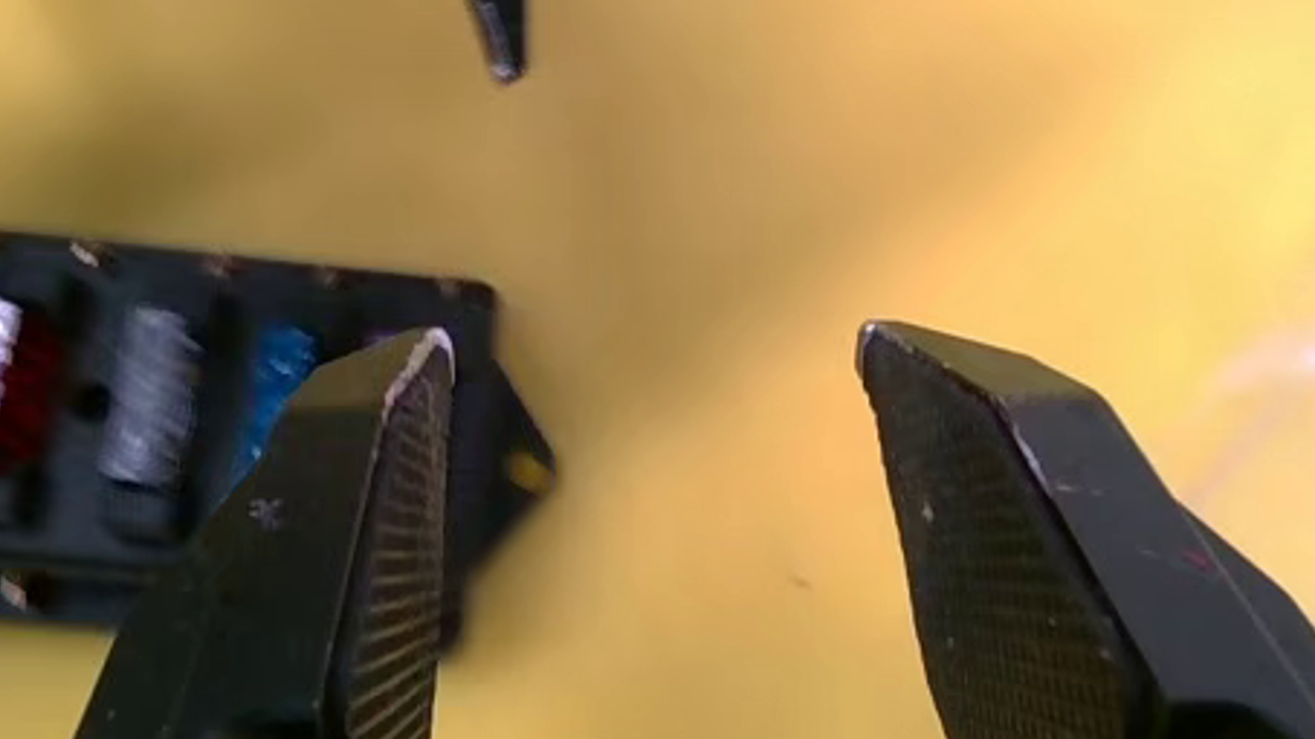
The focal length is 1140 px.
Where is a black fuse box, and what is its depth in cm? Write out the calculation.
Position in the image: (44, 540)
Opposite edges: (94, 623), (126, 247)
Apparent span = sqrt((126 - 94)**2 + (623 - 247)**2) = 377 px
Real span ~ 4.9 cm
Depth = focal length * real span / apparent span = 1140 * 4.9 / 377 = 14.8 cm
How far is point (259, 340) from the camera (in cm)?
14.6
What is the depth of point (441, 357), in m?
0.10
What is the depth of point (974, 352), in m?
0.09
